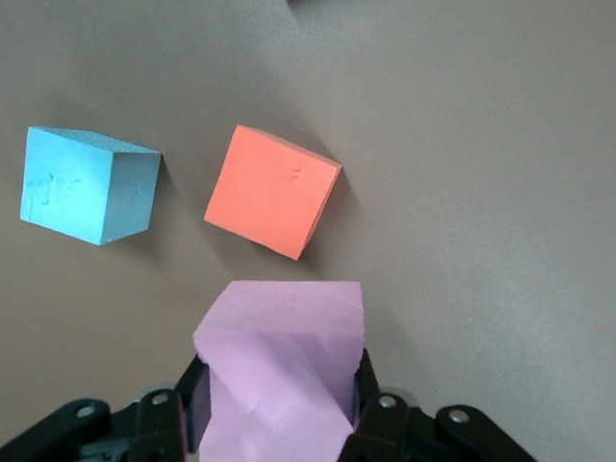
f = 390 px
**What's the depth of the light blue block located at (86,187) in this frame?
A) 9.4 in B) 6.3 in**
A) 9.4 in

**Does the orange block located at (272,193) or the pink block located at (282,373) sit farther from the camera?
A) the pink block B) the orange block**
B) the orange block

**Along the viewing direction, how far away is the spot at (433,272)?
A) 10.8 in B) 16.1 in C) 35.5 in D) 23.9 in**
A) 10.8 in

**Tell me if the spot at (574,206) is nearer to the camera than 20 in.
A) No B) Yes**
B) Yes

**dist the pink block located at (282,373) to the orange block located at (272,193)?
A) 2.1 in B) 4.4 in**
B) 4.4 in

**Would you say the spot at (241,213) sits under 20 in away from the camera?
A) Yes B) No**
A) Yes

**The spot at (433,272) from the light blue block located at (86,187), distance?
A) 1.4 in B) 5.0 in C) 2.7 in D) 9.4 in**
D) 9.4 in

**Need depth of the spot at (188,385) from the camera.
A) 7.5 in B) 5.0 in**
B) 5.0 in

